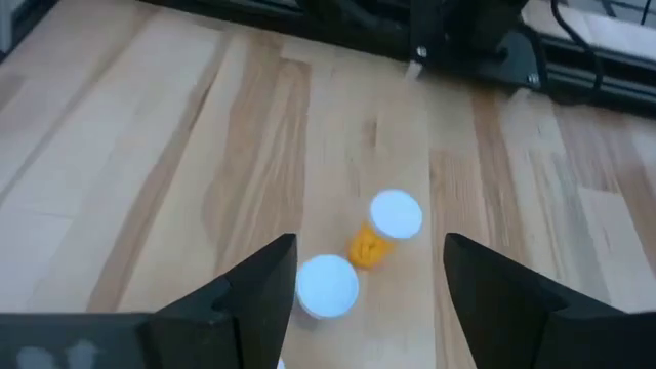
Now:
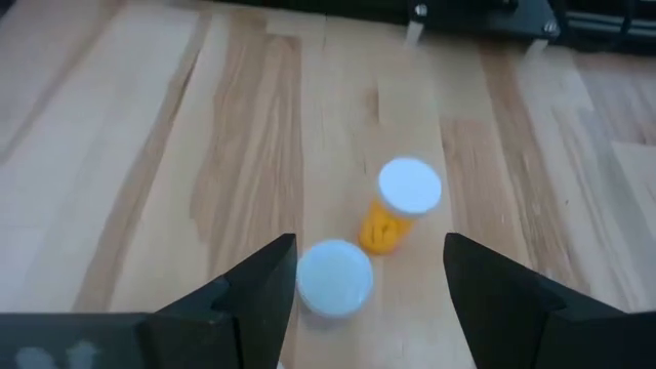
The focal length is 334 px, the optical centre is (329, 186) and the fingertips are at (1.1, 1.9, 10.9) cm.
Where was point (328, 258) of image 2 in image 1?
[322, 271]
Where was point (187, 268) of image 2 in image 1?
[195, 266]
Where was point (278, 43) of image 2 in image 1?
[290, 68]
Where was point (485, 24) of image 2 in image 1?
[476, 69]
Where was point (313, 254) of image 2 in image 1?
[309, 266]
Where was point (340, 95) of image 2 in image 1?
[343, 122]
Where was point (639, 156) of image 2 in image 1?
[600, 201]
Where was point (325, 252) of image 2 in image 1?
[319, 265]
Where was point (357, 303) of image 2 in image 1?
[345, 309]
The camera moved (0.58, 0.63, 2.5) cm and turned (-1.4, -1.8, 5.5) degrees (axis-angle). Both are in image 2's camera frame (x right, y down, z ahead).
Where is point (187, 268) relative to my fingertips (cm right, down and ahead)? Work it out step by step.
Same point in image 1: (195, 266)
Lens distortion: small
Without the rotation = (195, 266) rotated by (1.4, 1.8, -5.5) degrees = (215, 268)
Disparity in x = 215 - 187 = 28 px
Pixels from centre = 215 - 329 = -114 px
Depth = (focal length * move right - pixels from centre * move ahead) / disparity = (334 * 0.58 - (-114) * 2.5) / 28 = (193.72 - (-285)) / 28 = 478.72 / 28 = 17.1 cm
Right of the camera = (x - centre x) * depth / focal length = (187 - 329) * 17.1 / 334 = -7.3 cm
Down from the camera = (y - centre y) * depth / focal length = (268 - 186) * 17.1 / 334 = 4.2 cm
From the fingertips = (right, down, depth) - fingertips = (-7.3, 4.2, 17.1) - (1.1, 1.9, 10.9) = (-8.4, 2.3, 6.2) cm
If I closed now, would that point be between the fingertips? no
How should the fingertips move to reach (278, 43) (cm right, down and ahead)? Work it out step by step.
Same point in image 1: (290, 68)
Lens distortion: small
Without the rotation = (290, 68) rotated by (1.4, 1.8, -5.5) degrees = (289, 63)
Disparity in y = 63 - 43 = 20 px
Pixels from centre = 63 - 186 = -123 px
Depth = (focal length * move down - pixels from centre * move ahead) / disparity = (334 * 0.63 - (-123) * 2.5) / 20 = (210.42 - (-307.5)) / 20 = 517.92 / 20 = 25.9 cm
Right of the camera = (x - centre x) * depth / focal length = (278 - 329) * 25.9 / 334 = -4.0 cm
Down from the camera = (y - centre y) * depth / focal length = (43 - 186) * 25.9 / 334 = -11.1 cm
From the fingertips = (right, down, depth) - fingertips = (-4.0, -11.1, 25.9) - (1.1, 1.9, 10.9) = (-5.1, -13.0, 15.0) cm
If I closed now, would that point be between the fingertips? no
